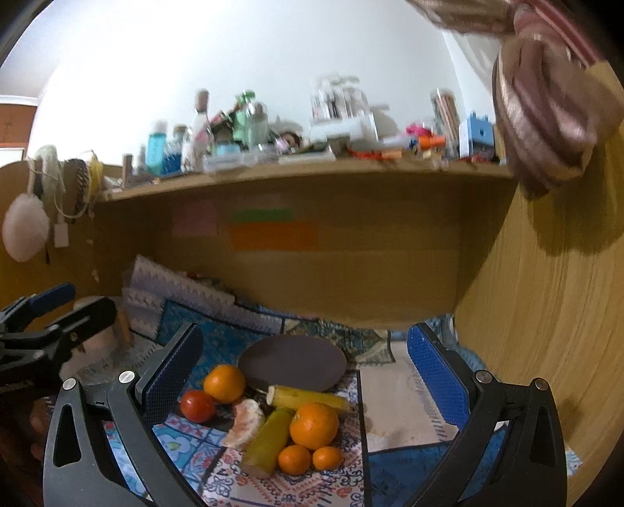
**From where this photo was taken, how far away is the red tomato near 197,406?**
approx. 256 millimeters

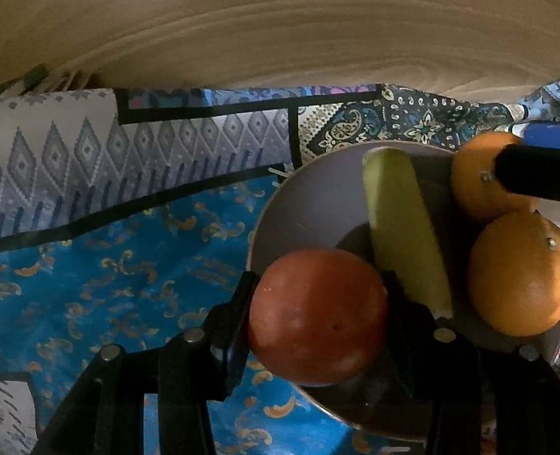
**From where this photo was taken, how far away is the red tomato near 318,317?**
approx. 81 millimeters

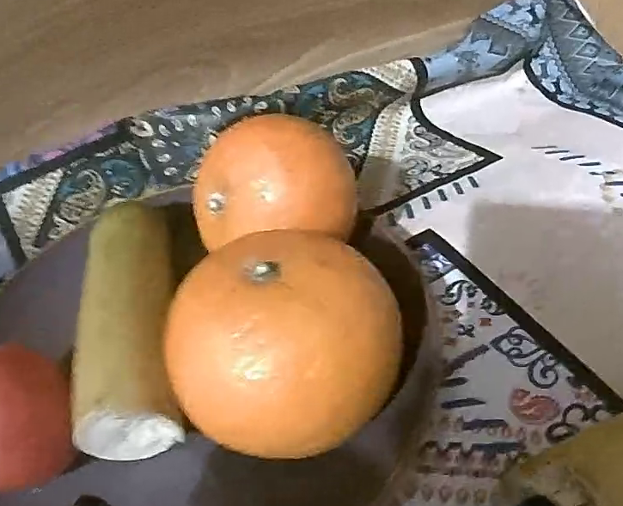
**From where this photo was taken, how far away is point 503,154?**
approx. 273 millimeters

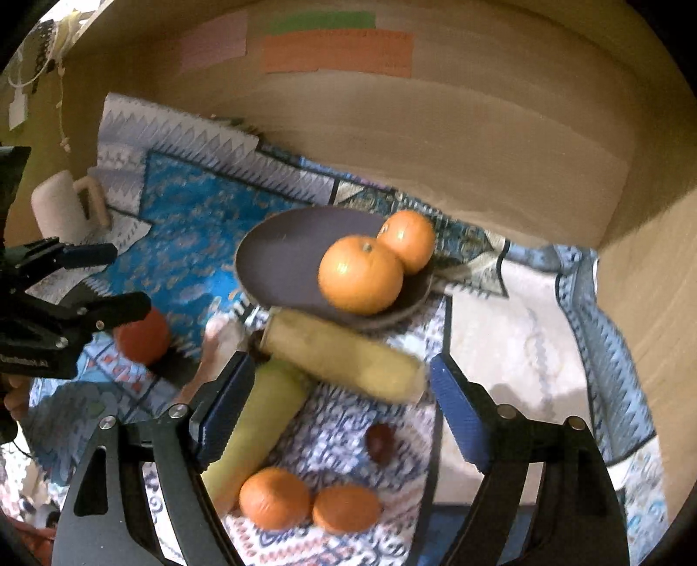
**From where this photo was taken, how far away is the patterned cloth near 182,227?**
approx. 316 millimeters

